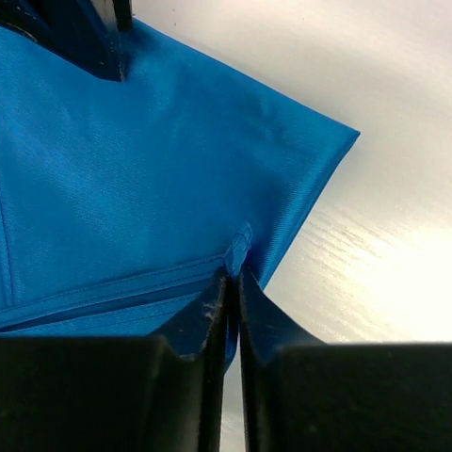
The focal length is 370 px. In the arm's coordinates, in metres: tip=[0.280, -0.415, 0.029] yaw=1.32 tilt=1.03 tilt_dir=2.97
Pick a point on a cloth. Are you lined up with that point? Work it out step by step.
Cloth: pixel (89, 198)
Going straight down, the gripper lands at: (229, 273)
Error right in the image ≈ -0.068 m
Error up in the image ≈ 0.036 m
Image right, in the arm's axes = (cos(yaw), sin(yaw)) = (cos(1.32), sin(1.32)) = (0.248, 0.969)
Image up, in the arm's axes = (-sin(yaw), cos(yaw)) = (-0.969, 0.248)
Move = error right * image right + error up * image up = -0.068 * (0.248, 0.969) + 0.036 * (-0.969, 0.248) = (-0.052, -0.057) m
Goal = tip + move = (0.280, -0.415) + (-0.052, -0.057) = (0.228, -0.472) m
Distance to move = sqrt((-0.052)^2 + (-0.057)^2) = 0.077 m
Lined up (within 0.02 m)? 0.077 >= 0.02, so no
